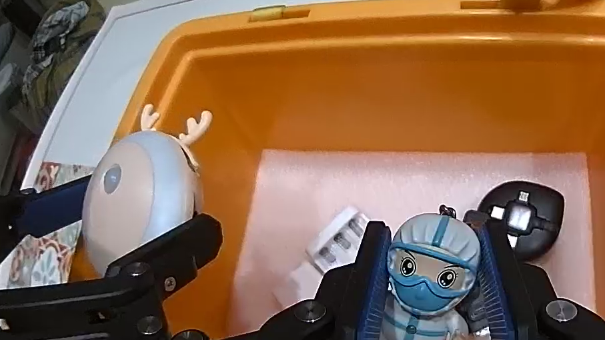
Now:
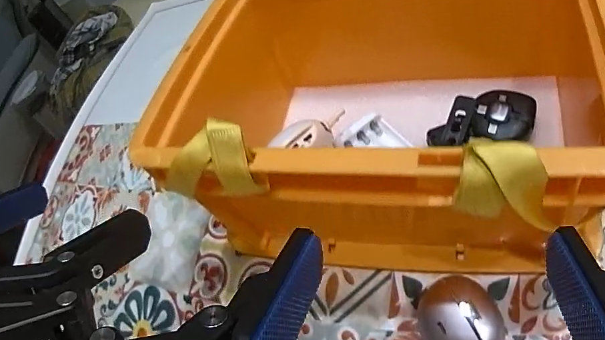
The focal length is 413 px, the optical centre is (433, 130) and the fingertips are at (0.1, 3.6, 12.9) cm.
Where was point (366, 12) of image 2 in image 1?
[348, 80]
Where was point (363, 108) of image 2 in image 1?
[346, 188]
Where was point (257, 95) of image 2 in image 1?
[215, 163]
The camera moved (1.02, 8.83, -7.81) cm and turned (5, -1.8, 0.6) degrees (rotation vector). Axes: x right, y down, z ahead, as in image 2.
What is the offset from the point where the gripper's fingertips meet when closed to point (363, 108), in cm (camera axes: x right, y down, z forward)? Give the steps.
In image 1: (346, 188)
Lens distortion: small
With the camera's turn undone = (346, 188) rotated by (-5, 1.8, -0.6) degrees = (359, 226)
Shift in y = 226 - 108 = 118 px
Pixels from centre = 226 - 130 = 96 px
Depth = (focal length * move down - pixels from centre * move ahead) / shift = (413 * 8.83 - 96 * (-7.81)) / 118 = (3646.79 - (-749.76)) / 118 = 4396.55 / 118 = 37.3 cm
Right of the camera = (x - centre x) * depth / focal length = (363 - 433) * 37.3 / 413 = -6.3 cm
Down from the camera = (y - centre y) * depth / focal length = (108 - 130) * 37.3 / 413 = -2.0 cm
Offset = (right, down, depth) - fingertips = (-6.3, -2.0, 37.3) - (0.1, 3.6, 12.9) = (-6.4, -5.6, 24.4) cm
Between the fingers? no
